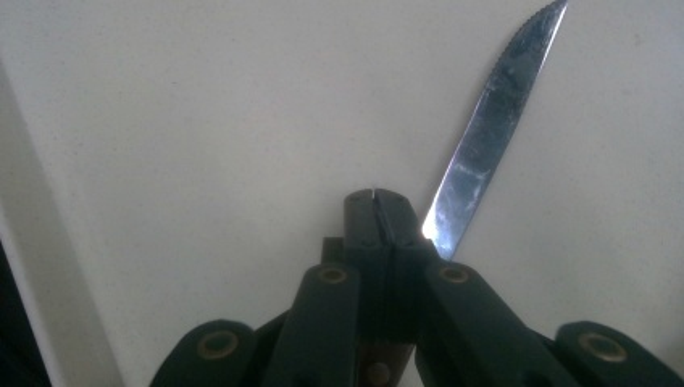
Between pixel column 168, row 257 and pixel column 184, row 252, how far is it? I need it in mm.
Roughly 5 millimetres.

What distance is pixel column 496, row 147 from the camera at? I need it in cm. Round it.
That's 12 centimetres.

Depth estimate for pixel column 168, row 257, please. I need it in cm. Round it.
Somewhere near 11 centimetres.

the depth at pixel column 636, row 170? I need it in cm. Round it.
Around 12 centimetres.

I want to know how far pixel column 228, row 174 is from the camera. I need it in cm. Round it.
Somewhere near 12 centimetres.

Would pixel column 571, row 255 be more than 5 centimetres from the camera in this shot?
Yes.

